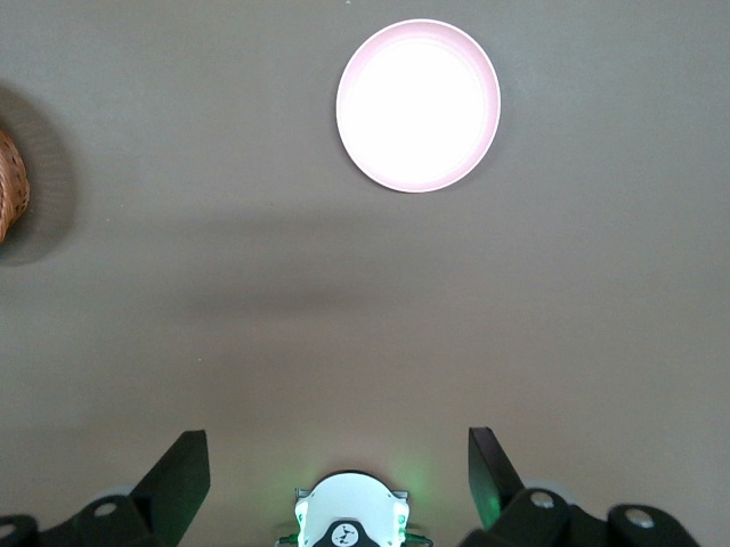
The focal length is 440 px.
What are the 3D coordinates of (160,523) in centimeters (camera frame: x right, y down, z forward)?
(-5.4, 6.5, 11.5)

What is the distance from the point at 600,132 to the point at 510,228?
0.158 metres

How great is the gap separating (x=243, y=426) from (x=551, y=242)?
1.758 ft

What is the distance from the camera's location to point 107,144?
22.67 inches

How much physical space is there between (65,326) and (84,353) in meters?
0.050

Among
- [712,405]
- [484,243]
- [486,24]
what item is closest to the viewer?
[486,24]

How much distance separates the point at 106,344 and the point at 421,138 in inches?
21.65

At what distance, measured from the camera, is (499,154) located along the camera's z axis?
0.559m

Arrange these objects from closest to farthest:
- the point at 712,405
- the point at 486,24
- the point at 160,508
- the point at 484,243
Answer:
1. the point at 160,508
2. the point at 486,24
3. the point at 484,243
4. the point at 712,405

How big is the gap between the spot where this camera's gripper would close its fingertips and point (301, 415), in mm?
551

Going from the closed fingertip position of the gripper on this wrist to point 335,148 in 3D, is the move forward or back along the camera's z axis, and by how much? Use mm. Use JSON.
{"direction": "forward", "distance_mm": 402}

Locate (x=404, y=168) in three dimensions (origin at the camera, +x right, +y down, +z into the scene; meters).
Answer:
(0.046, -0.136, 0.558)

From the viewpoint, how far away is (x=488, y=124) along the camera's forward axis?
53.3cm

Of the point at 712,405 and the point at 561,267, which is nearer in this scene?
the point at 561,267

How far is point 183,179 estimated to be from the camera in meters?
0.586

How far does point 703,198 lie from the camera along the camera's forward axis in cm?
56.4

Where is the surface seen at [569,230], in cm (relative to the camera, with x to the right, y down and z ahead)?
(26.8, -5.9, 58.3)

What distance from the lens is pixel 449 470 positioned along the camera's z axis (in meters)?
0.703

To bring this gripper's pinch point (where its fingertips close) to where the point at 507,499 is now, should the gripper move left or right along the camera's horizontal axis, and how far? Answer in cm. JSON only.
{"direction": "right", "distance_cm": 4.6}

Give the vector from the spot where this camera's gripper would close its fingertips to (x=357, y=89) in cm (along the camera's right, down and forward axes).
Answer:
(-0.1, -28.5, 36.8)

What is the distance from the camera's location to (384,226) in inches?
23.32

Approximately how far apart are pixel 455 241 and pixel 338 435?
355mm

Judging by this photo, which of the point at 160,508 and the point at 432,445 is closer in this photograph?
the point at 160,508

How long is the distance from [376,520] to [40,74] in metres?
0.764

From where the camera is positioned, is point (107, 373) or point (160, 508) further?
point (107, 373)

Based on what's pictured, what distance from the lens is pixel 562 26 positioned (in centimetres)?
51.4

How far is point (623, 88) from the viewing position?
53.0cm
